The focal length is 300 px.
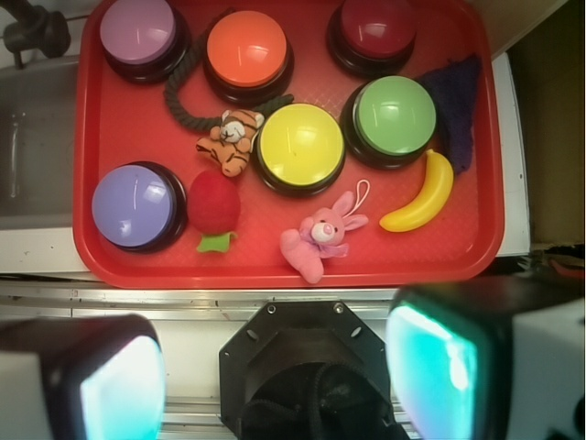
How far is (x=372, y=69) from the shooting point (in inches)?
10.99

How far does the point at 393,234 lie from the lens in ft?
0.93

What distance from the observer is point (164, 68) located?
0.28 meters

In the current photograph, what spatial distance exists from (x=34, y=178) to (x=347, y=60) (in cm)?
33.2

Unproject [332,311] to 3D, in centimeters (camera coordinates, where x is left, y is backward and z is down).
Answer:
(-4.7, -26.2, 7.5)

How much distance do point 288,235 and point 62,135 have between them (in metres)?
0.25

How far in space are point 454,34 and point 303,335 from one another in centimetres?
33.2

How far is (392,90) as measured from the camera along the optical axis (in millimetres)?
259

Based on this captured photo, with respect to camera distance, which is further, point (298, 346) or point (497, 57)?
point (497, 57)

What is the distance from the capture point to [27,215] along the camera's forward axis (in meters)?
0.29

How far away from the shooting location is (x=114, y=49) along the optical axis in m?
0.26

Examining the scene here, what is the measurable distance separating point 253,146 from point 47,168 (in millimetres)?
213

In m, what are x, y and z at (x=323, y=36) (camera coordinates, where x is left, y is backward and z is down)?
(-0.045, -0.289, -0.185)

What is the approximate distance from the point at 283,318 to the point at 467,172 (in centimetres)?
22.5

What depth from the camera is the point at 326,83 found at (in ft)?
0.94

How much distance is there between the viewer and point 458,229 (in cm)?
28.5

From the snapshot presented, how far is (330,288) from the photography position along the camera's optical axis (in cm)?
27.4

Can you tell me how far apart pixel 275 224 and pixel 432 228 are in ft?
0.49

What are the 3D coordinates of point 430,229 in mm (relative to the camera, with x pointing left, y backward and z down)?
(-146, -285, 5)
